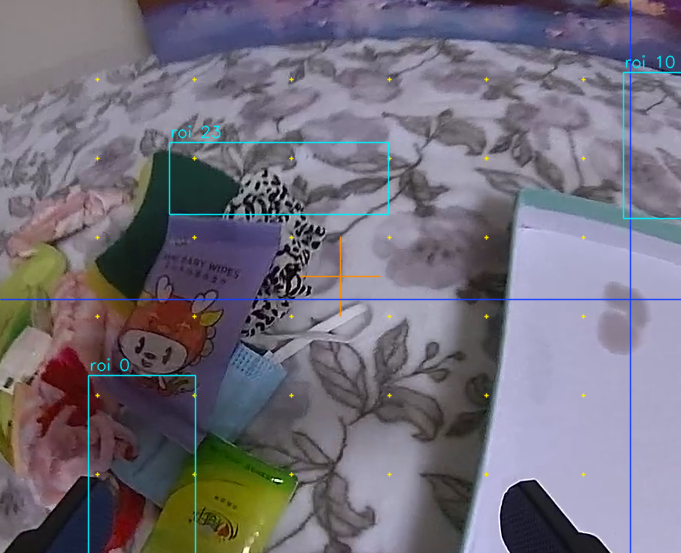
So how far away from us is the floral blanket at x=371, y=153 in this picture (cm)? 31 centimeters, roughly.
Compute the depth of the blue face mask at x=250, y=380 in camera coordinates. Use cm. It's 21 centimeters away.
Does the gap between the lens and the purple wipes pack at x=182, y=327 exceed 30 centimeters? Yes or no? no
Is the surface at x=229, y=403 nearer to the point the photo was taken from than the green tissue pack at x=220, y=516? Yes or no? no
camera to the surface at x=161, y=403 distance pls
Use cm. 18 centimeters or so.
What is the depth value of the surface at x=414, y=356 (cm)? Roughly 23 centimeters.
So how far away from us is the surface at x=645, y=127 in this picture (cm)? Its depth is about 30 centimeters.
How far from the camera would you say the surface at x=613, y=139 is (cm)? The camera is 30 centimeters from the surface at x=613, y=139.
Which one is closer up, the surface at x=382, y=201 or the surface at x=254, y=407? It's the surface at x=254, y=407.
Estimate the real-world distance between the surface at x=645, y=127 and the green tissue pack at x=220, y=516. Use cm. That's roughly 39 centimeters.
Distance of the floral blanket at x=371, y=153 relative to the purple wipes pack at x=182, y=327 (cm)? approx 18 centimeters
